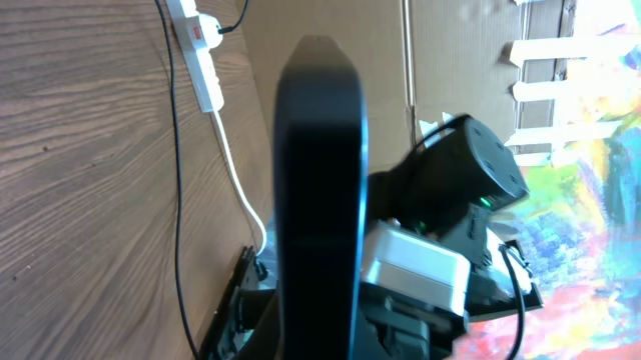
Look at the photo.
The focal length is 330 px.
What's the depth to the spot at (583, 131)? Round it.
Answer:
97 centimetres
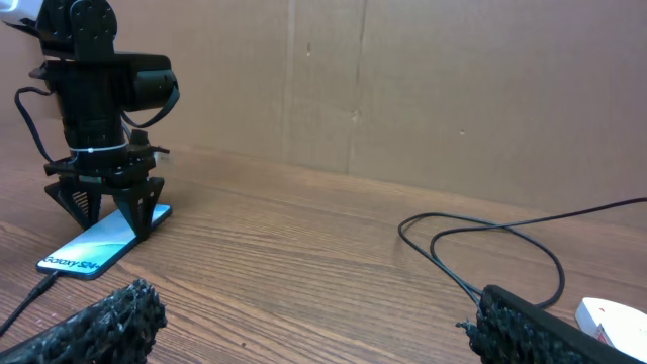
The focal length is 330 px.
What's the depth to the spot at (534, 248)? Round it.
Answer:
45 centimetres
